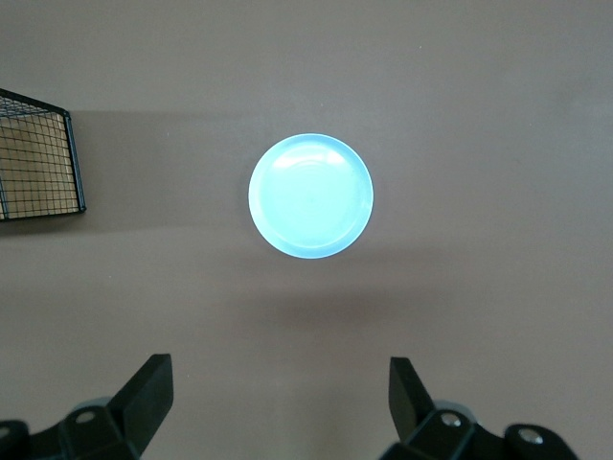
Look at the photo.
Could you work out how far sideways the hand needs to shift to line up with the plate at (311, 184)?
right by 1.9 cm

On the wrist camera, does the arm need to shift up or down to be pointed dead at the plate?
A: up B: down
A

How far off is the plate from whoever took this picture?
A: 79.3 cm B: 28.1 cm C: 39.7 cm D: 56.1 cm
D

